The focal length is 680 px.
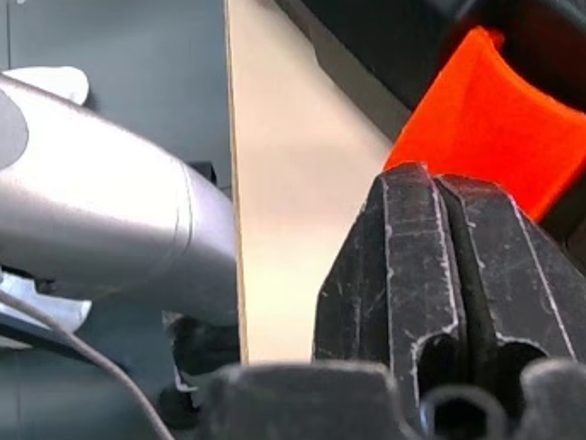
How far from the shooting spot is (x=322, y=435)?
0.043m

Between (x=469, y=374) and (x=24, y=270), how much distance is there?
341mm

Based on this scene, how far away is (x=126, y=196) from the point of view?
376 millimetres

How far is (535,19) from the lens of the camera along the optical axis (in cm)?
11.1

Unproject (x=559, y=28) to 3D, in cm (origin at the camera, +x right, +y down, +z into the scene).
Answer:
(4.6, -3.3, 10.9)

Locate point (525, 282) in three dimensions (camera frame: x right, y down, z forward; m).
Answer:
(0.023, 0.006, 0.064)

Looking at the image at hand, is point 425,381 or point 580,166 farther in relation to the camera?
point 580,166

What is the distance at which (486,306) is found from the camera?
6.2 cm

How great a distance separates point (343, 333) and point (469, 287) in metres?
0.013

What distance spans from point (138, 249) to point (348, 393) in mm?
355

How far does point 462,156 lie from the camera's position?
0.104 metres

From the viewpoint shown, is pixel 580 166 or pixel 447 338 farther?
pixel 580 166

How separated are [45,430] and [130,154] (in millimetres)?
669

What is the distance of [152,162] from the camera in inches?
15.61

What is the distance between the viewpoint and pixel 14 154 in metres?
0.331

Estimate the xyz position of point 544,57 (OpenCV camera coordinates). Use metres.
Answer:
(0.044, -0.029, 0.113)

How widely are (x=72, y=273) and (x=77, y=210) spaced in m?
0.044

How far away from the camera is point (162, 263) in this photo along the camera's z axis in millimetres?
407

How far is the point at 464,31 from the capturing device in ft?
0.376

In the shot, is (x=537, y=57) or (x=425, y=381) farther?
(x=537, y=57)

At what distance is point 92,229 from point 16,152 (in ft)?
0.179
